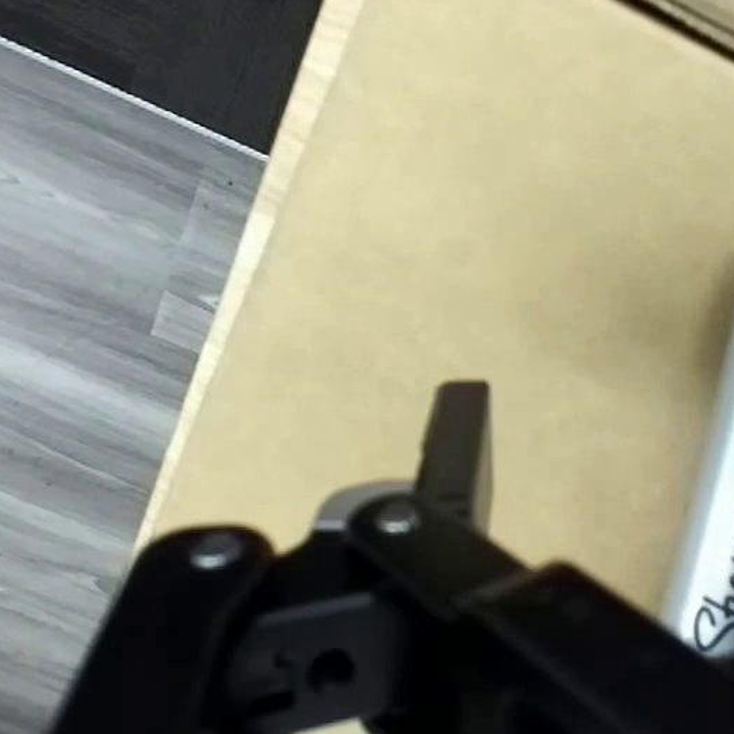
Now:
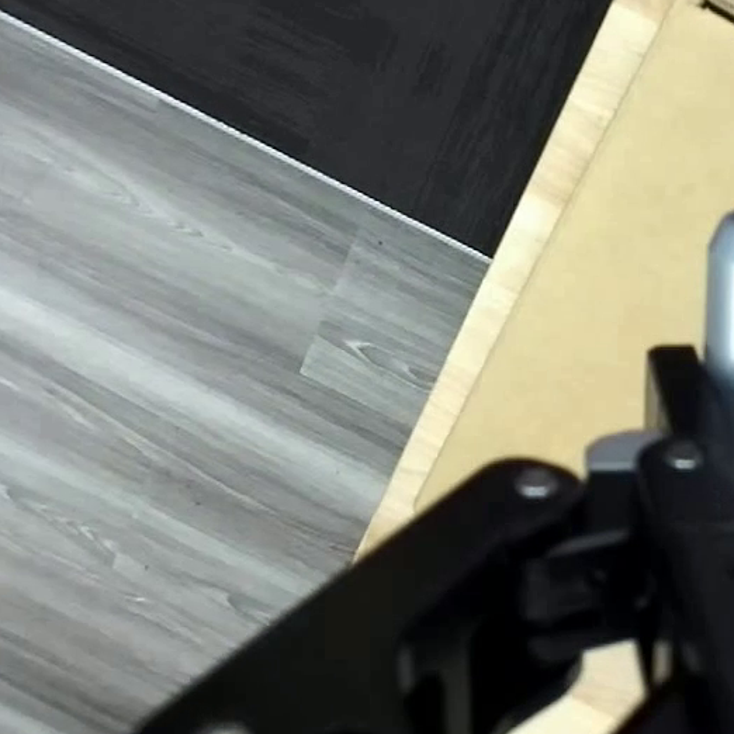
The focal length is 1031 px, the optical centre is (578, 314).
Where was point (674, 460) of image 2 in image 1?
on the gripper
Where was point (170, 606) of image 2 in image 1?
[32, 595]
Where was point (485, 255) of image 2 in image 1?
hidden
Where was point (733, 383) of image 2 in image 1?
moved
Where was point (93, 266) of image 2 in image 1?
out of view
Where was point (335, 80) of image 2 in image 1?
out of view
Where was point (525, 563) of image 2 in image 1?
on the gripper
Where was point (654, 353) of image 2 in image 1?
moved
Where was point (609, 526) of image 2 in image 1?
on the gripper
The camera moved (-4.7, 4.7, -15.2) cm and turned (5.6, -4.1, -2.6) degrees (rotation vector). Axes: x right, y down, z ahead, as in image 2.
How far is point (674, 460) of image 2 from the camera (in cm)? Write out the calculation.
Same point in image 1: it moves with the camera, so can't triangulate
Depth by eye ≈ 12.7 cm
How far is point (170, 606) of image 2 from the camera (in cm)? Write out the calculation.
Same point in image 1: (32, 595)
Lens distortion: small
Without the rotation = (32, 595) rotated by (-5.6, 4.1, 2.6) degrees = (94, 671)
Parallax in x = 94 - 170 = -76 px
Pixels from centre = 94 - 578 = -484 px
Depth = (focal length * move right - pixels from centre * move ahead) / parallax = (1031 * (-4.7) - (-484) * (-15.2)) / (-76) = (-4845.7 - 7356.8) / (-76) = -12202.5 / (-76) = 160.6 cm
